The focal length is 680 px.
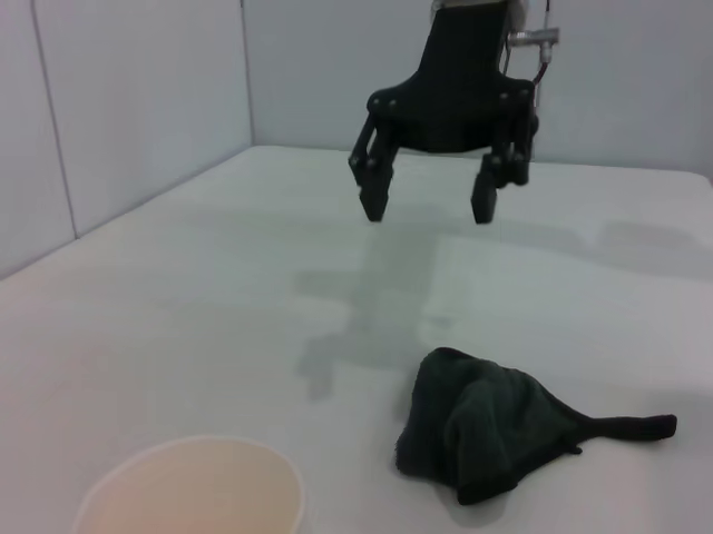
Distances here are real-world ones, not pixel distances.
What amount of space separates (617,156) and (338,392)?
579mm

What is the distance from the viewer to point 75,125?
62.1 cm

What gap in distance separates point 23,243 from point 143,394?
0.247 m

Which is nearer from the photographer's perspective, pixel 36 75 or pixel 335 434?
pixel 335 434

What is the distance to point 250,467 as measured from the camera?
24.4 cm

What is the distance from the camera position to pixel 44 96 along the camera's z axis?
58.2cm

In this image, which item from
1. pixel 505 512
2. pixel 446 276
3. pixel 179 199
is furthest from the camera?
pixel 179 199

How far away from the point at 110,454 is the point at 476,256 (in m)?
0.356

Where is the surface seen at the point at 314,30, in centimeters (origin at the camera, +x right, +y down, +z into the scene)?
(-4.4, -30.8, 87.5)

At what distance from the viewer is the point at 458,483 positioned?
0.331m

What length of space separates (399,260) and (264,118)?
43.2cm

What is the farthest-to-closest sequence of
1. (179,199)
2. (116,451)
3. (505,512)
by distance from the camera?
(179,199) > (116,451) > (505,512)

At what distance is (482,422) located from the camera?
0.336 metres

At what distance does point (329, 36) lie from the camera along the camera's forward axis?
87.3 cm

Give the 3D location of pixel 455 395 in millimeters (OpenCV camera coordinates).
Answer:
(57, 67, 364)

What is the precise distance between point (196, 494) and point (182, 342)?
234 mm

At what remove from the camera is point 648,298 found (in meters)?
0.526

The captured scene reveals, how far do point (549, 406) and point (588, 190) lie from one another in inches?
17.76

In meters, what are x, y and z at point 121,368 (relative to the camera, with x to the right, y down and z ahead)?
(-0.147, 0.064, 0.441)

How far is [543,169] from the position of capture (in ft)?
2.781

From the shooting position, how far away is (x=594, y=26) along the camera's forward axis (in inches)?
30.84

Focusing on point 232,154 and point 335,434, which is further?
point 232,154
